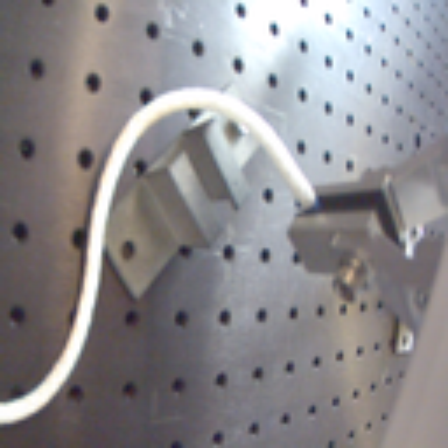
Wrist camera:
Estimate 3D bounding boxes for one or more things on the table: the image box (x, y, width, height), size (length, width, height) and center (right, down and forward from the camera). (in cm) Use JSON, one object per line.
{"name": "grey metal bracket", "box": [105, 112, 154, 186], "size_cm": [8.3, 3.4, 2.8], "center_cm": [-1.1, -1.2, 15.6]}

